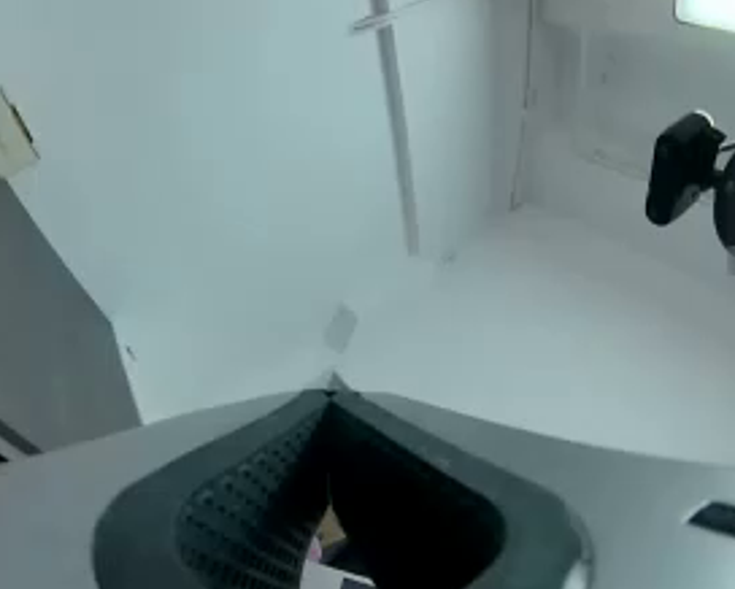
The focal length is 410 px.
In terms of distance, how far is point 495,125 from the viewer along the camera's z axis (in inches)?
83.13

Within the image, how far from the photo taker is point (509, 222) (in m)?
2.56

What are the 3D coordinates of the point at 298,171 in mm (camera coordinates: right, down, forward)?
(-258, -460, 1469)

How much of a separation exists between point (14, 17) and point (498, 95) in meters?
2.16

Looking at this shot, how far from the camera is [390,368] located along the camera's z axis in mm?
2039

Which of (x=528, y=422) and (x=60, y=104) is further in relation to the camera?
(x=528, y=422)

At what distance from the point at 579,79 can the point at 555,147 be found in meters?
0.46

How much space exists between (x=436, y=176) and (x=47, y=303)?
1725mm

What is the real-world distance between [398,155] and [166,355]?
131.5cm

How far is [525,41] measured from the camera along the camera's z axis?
1.93 metres

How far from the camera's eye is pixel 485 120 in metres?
2.02

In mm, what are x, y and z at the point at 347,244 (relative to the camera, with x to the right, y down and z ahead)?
(-91, -227, 1869)

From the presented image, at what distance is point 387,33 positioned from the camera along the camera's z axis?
1363 millimetres

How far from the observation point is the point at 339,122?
1476 mm

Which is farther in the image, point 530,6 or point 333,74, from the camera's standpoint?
point 530,6

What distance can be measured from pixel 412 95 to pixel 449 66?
275mm

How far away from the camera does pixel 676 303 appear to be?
202.9 centimetres

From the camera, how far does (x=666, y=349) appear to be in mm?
1890

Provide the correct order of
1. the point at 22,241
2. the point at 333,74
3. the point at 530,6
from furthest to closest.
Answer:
the point at 530,6
the point at 333,74
the point at 22,241

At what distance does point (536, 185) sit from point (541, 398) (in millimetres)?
1413

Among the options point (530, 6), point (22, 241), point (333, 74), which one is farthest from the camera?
point (530, 6)

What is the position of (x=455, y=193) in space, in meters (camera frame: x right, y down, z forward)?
(0.485, -0.536, 2.159)

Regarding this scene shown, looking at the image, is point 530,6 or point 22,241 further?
point 530,6
